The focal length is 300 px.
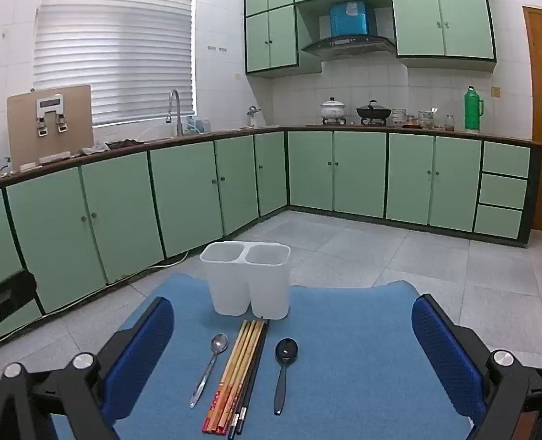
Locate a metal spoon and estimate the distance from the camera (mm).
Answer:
[210, 366], 401 mm

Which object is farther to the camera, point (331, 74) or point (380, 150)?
point (331, 74)

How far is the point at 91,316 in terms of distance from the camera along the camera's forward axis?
1294mm

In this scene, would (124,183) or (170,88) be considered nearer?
(124,183)

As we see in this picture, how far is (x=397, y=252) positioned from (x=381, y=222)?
0.553 m

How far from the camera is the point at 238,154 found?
217.1cm

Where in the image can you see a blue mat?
(356, 438)

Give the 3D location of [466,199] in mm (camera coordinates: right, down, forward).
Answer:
(1413, -140, 1798)

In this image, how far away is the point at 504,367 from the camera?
0.188 ft

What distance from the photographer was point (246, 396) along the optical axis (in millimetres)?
345

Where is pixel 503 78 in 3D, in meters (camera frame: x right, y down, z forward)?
(1.962, -1.214, 1.707)

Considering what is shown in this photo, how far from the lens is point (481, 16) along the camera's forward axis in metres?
1.336

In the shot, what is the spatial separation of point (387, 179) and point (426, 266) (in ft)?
2.720

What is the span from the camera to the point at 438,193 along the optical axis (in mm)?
1924

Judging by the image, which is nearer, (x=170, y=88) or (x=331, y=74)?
(x=170, y=88)

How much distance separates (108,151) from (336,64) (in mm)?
2332

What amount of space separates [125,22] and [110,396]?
253.2 cm

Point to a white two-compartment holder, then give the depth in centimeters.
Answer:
(246, 280), 49.4 centimeters

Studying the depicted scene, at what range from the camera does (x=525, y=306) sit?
103.8 centimetres

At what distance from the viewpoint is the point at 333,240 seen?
2.098 metres

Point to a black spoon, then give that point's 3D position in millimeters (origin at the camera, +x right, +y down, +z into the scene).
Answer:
[284,371], at (16, 220, 387)
